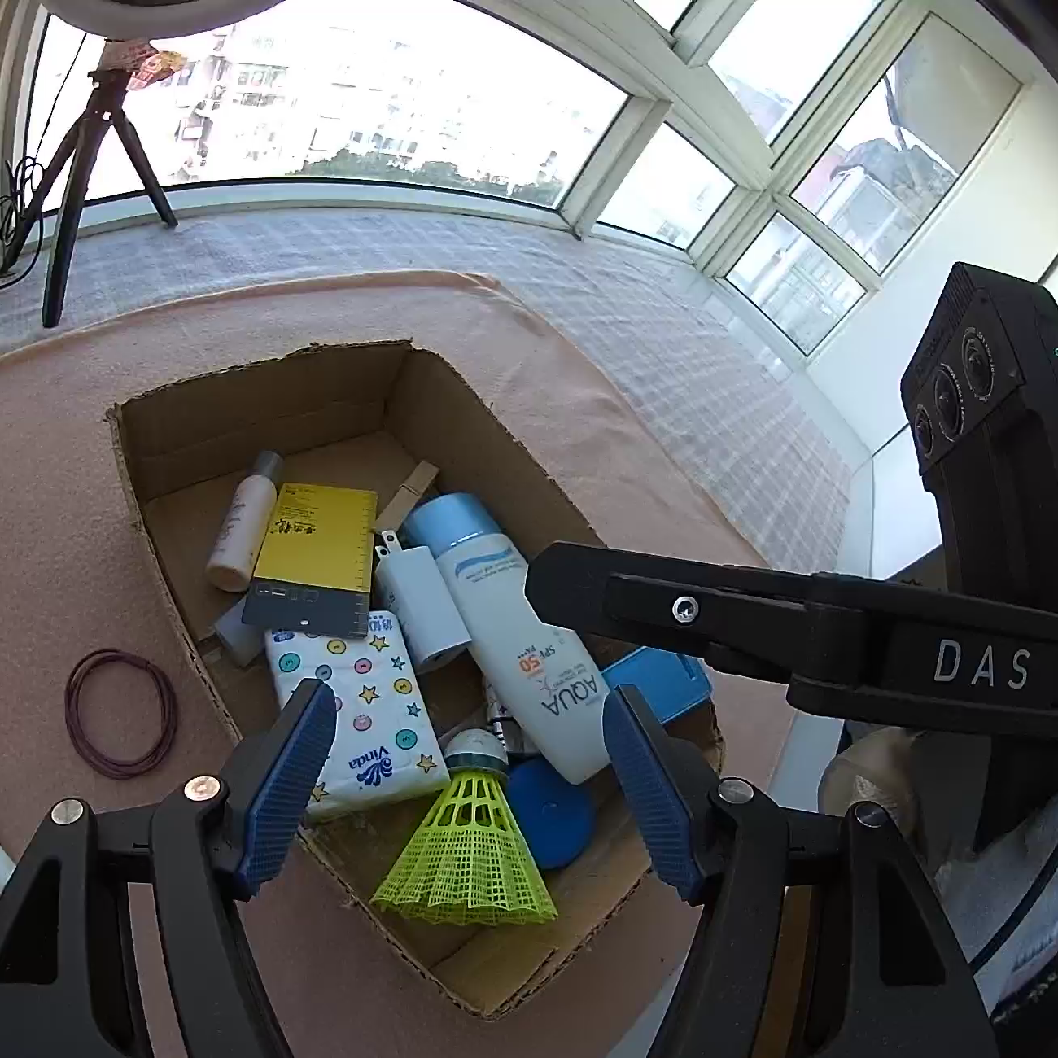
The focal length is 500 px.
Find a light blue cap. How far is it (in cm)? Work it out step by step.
Pixel: (451, 519)
Opposite edges: (408, 539), (484, 508)
Apparent span = √((484 − 408)² + (539 − 508)²) = 82 px
Actual span ≈ 4.0 cm
Distance = focal length × actual span / apparent span = 500 × 4.0 / 82 = 24.4 cm
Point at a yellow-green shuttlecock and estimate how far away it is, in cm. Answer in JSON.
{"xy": [465, 868], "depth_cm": 13.4}
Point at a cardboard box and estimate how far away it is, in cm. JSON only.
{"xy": [351, 417], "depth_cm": 26.7}
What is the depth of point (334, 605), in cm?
19.3
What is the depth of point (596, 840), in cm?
19.3
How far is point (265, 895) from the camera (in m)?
0.146
